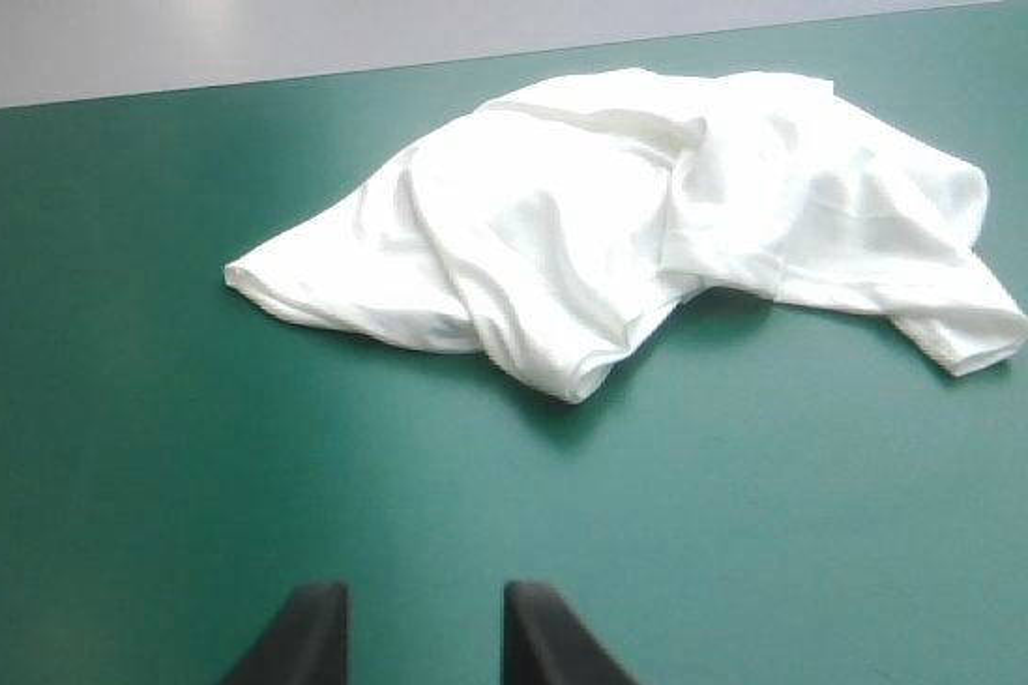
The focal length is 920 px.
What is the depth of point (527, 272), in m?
0.463
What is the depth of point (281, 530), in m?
0.386
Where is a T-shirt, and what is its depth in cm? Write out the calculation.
Location: (654, 197)
Edge pixels: (235, 261), (986, 209)
Apparent size = sqrt((986 - 235)**2 + (261 - 209)**2) = 753 px
Actual size ~ 39.6 cm
Distance from the camera = focal length * actual size / apparent size = 920 * 39.6 / 753 = 48.4 cm
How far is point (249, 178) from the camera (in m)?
0.596
